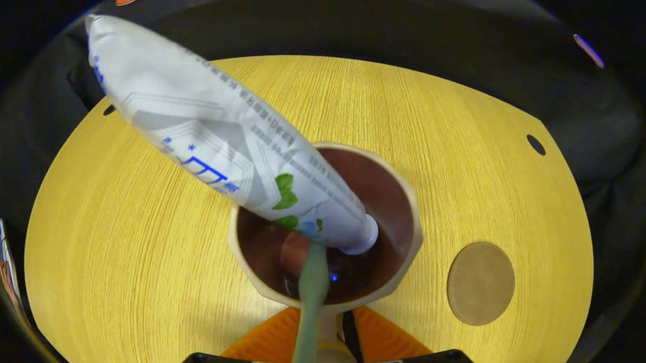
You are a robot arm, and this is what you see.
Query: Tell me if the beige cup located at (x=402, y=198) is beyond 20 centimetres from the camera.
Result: nope
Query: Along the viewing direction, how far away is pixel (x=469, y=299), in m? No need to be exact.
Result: 0.15
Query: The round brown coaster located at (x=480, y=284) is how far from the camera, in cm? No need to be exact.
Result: 16
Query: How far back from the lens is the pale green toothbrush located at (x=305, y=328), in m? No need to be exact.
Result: 0.07
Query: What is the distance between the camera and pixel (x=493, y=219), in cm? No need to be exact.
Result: 20
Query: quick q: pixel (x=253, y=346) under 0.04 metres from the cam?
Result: nope
